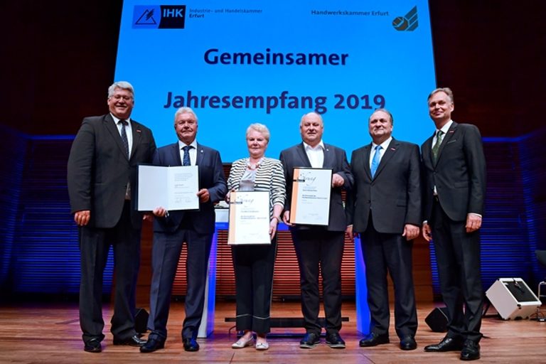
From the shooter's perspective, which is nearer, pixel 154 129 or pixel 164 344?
pixel 164 344

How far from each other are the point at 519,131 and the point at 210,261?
5.11 m

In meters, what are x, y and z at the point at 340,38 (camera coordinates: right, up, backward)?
(0.74, 1.58, -4.52)

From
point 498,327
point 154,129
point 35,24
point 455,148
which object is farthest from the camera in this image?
point 35,24

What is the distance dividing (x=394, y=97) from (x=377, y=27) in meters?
0.85

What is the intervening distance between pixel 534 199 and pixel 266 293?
4975 millimetres

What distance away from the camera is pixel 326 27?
4.57 metres

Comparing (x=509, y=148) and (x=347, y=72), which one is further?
(x=509, y=148)

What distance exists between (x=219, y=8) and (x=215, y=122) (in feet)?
4.53

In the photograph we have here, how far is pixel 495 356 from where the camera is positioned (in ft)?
7.82

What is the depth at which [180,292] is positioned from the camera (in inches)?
220

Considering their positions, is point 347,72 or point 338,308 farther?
point 347,72

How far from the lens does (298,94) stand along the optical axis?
4375 millimetres

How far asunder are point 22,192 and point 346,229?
16.7 feet

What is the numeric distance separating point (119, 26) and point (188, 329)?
490 centimetres

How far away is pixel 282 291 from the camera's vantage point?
5.68m

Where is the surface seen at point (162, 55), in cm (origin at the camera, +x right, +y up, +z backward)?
(-120, 138, -446)

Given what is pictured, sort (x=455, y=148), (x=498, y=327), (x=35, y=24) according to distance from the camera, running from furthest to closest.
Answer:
(x=35, y=24) > (x=498, y=327) > (x=455, y=148)

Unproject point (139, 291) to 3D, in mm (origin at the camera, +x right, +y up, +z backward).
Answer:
(-1760, -1450, -5426)

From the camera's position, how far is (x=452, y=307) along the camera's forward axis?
2.59m

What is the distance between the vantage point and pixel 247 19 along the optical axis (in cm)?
461

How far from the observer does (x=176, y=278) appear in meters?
5.58

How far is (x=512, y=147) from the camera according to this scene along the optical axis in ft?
19.9
